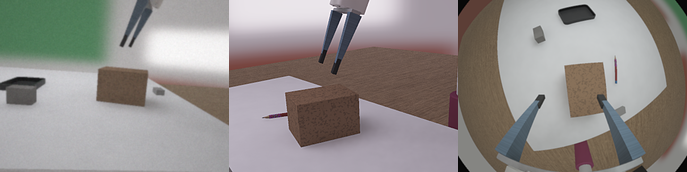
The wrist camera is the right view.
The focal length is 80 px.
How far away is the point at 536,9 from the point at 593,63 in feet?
1.285

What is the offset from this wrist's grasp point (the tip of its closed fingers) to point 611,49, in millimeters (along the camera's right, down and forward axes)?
(147, -152, 139)

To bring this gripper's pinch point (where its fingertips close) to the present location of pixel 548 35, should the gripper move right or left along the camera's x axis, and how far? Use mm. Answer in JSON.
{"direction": "left", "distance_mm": 86}

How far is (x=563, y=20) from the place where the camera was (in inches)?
9.56

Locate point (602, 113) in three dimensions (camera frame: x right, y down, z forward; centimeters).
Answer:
(10.8, 9.8, 27.2)

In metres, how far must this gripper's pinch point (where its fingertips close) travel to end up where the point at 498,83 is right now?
1.421

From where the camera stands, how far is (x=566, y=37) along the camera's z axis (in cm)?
26.2

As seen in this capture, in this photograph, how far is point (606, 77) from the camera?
269 millimetres

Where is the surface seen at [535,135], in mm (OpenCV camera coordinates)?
(-150, 199, 270)

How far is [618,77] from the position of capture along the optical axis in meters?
0.270

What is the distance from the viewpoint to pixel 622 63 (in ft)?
0.882

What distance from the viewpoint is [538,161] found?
0.986m

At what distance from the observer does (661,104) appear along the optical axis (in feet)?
3.302

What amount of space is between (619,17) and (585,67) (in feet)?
1.192

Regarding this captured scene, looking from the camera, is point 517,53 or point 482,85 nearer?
point 517,53

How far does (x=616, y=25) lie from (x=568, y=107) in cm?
39.4

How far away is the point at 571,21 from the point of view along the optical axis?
0.811 ft

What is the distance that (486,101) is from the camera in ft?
3.074

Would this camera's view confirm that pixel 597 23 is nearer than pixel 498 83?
Yes

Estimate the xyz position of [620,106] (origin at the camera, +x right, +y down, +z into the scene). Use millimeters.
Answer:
(182, 79, 273)

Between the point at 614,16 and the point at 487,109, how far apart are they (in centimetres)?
209.6

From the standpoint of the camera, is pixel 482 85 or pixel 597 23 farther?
pixel 482 85

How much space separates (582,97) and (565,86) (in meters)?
0.096

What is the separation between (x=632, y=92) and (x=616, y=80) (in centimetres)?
10.2
